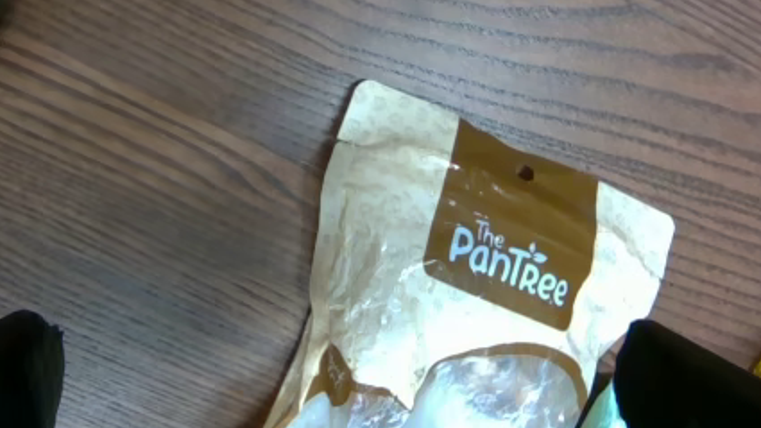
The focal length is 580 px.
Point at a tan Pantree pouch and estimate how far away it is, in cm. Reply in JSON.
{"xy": [491, 256], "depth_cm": 21.4}
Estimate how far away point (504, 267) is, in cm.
21.5
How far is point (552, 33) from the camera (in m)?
0.242
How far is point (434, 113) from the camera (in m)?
0.235
